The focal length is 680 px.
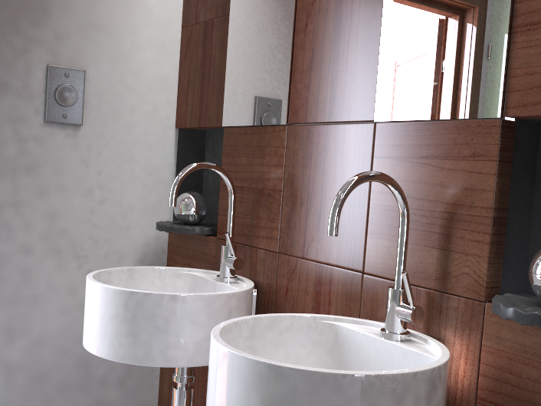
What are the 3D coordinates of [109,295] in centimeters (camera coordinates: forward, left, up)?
(154, 36, -21)

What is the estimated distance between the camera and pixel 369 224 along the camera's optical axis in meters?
1.42

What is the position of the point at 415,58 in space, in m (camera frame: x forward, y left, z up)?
(1.32, -0.28, 0.28)

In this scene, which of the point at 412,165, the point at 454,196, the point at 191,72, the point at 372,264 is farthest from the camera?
the point at 191,72

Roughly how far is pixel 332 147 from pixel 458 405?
617 millimetres

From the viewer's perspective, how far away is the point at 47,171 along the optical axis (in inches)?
78.1

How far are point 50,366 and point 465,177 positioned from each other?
1.40m

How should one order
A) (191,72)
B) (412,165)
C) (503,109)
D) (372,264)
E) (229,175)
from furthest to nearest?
(191,72), (229,175), (372,264), (412,165), (503,109)

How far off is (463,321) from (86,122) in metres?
1.30

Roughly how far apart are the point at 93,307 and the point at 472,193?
2.95 feet

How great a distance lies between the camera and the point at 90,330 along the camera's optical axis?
1593 mm

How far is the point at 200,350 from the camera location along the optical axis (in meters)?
1.54

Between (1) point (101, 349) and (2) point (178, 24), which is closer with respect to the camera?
(1) point (101, 349)

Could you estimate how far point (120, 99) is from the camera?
6.86 ft

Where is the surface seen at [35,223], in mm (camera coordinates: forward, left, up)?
(1976, 678, -59)

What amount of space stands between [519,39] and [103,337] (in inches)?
42.2

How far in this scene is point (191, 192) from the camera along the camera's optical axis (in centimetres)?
205

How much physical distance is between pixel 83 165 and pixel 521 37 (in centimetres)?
134

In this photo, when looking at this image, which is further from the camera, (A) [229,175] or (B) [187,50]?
(B) [187,50]

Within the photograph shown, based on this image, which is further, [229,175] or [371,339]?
[229,175]

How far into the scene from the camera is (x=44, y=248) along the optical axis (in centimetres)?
199

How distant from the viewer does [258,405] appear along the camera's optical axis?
40.1 inches

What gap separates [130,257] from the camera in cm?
215
